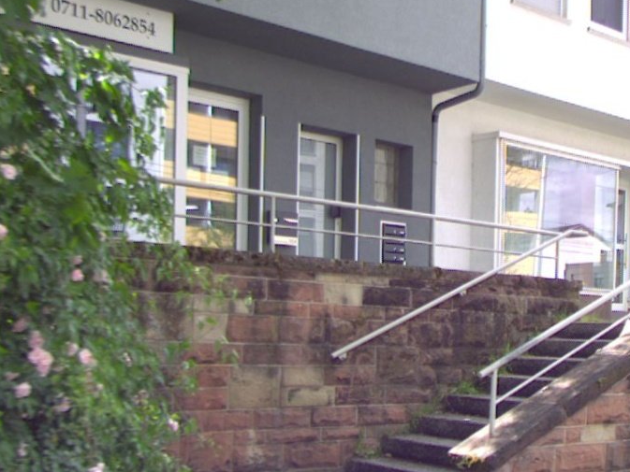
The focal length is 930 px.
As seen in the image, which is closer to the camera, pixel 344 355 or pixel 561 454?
pixel 561 454

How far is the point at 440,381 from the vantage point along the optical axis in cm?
784

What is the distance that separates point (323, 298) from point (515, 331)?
2119 mm

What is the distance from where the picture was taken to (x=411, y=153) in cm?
1276

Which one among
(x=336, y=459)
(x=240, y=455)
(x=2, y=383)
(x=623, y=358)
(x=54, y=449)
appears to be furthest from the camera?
(x=336, y=459)

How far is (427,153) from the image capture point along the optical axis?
12.8 meters

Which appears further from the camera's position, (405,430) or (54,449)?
(405,430)

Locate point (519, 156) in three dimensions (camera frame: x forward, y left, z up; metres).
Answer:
(14.37, -3.18, 1.18)

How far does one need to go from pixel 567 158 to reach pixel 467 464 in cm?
966

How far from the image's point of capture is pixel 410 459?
694cm

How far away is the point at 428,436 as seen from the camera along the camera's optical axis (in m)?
7.17

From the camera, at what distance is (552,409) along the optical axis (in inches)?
225

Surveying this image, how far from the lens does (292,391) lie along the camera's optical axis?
7033 millimetres

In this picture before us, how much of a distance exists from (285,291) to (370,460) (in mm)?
1440

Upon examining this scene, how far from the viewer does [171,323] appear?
6.56 metres

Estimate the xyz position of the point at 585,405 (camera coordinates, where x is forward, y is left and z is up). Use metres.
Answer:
(5.92, -1.79, -1.07)

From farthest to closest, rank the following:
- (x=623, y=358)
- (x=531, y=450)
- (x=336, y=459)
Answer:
(x=336, y=459), (x=623, y=358), (x=531, y=450)

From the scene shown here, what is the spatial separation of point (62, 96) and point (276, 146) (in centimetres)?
739

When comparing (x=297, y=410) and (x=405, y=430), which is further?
(x=405, y=430)

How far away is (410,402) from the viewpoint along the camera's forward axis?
302 inches

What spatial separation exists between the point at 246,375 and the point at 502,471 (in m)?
2.17

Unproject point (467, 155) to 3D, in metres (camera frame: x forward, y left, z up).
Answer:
(13.44, -2.23, 1.11)

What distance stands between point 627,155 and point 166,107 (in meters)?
12.1
